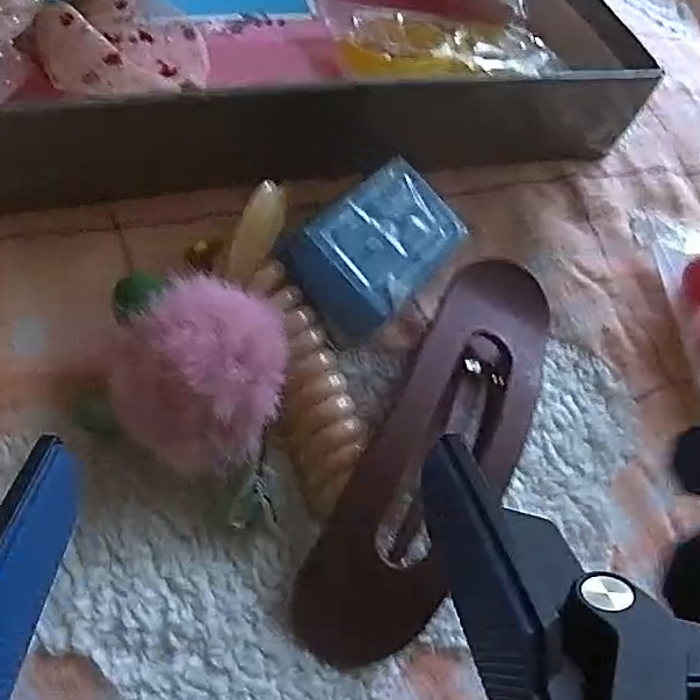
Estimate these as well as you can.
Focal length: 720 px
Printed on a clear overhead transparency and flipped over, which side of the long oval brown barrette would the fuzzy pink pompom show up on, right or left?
Right.
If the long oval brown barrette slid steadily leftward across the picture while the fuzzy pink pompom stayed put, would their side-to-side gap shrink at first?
Yes.
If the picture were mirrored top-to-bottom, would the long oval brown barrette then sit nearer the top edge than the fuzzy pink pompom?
Yes.
